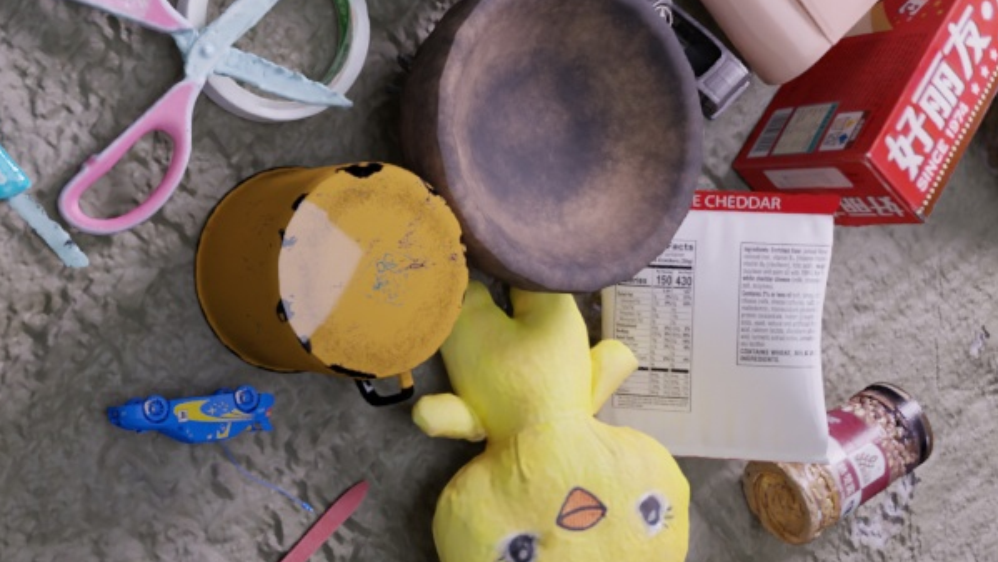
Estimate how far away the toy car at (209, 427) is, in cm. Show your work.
Edge pixels: (106, 414), (312, 508)
Real size ≈ 10.4 cm
Size in pixels = √((312 − 106)² + (508 − 414)²) = 226 px
Focal length ≈ 1530 px
Depth = focal length × real size / size in pixels = 1530 × 10.4 / 226 = 70.4 cm
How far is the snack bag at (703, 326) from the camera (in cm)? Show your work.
Edge pixels: (713, 189), (713, 459)
Real size ≈ 14.5 cm
Size in pixels = 459 − 189 = 270 px
Depth = focal length × real size / size in pixels = 1530 × 14.5 / 270 = 82.2 cm
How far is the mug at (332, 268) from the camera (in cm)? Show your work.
Edge pixels: (194, 278), (469, 278)
Real size ≈ 12.8 cm
Size in pixels = 469 − 194 = 275 px
Depth = focal length × real size / size in pixels = 1530 × 12.8 / 275 = 71.2 cm
